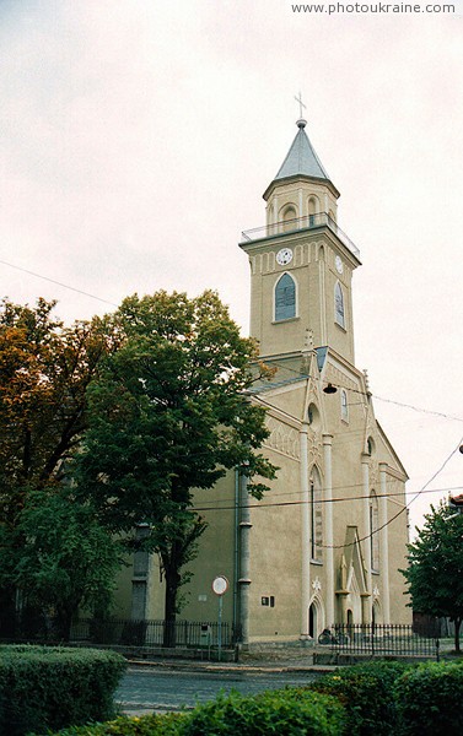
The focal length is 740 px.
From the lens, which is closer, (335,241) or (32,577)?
(32,577)

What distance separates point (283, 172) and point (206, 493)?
2379 centimetres

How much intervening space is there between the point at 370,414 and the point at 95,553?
25.5 metres

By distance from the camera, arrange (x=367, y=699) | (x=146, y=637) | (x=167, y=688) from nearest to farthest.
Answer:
1. (x=367, y=699)
2. (x=167, y=688)
3. (x=146, y=637)

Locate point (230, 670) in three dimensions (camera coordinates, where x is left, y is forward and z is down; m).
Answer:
(0.04, 22.97, 9.38)

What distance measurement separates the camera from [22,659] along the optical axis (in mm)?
8914

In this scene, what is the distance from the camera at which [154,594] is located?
30.4 metres

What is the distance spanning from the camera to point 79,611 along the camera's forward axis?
32.4 m

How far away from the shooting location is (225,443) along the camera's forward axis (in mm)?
27516

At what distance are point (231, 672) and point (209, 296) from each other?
1344 centimetres

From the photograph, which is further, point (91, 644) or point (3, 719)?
point (91, 644)

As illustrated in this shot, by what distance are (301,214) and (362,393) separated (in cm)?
1174

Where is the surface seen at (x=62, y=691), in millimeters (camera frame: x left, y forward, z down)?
(2111, 9234, 4031)

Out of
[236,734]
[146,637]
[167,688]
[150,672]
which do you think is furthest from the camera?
[146,637]

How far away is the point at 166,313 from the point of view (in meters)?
27.7

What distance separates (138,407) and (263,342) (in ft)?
62.7

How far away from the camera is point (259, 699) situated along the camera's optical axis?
630 centimetres

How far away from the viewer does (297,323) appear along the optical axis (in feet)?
144

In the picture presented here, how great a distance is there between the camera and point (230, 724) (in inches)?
226

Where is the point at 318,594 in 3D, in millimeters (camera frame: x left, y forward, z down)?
(-4175, 35500, 10850)

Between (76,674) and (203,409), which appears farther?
(203,409)

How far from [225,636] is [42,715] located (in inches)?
851

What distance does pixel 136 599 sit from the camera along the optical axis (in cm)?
2977
